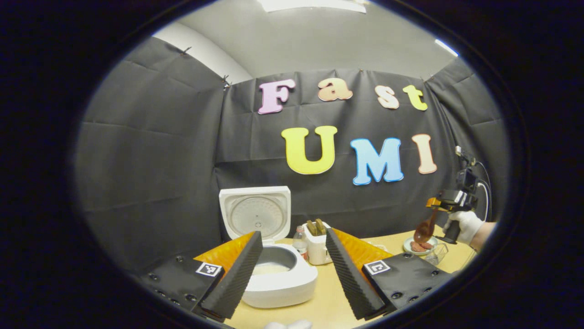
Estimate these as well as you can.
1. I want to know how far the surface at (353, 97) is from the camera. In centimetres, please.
89.0 centimetres.
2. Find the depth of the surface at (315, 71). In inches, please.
39.5 inches.
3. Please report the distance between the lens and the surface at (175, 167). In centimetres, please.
66.9 centimetres.
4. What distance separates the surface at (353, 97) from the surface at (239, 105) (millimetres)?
915 millimetres.
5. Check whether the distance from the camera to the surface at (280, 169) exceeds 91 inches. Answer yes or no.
No.
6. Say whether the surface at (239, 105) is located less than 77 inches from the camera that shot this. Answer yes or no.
Yes.
